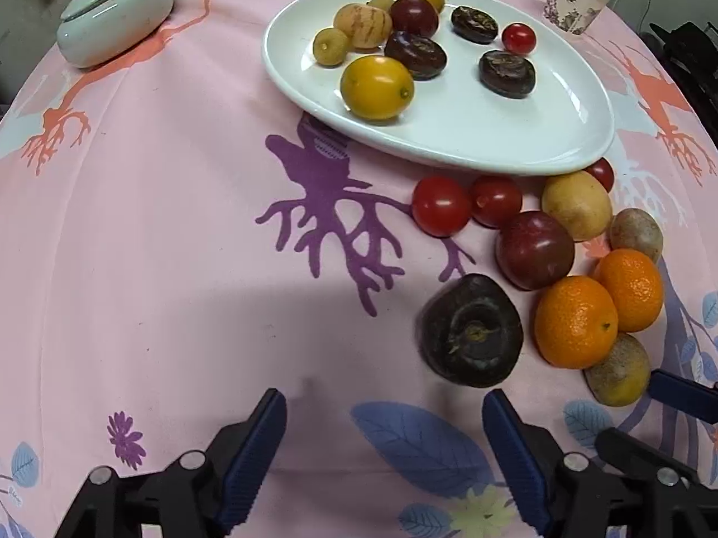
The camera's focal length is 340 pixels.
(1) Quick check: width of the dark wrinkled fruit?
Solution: 4.7 cm or so.
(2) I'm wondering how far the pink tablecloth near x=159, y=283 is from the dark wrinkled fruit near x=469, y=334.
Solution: They're about 15.3 cm apart.
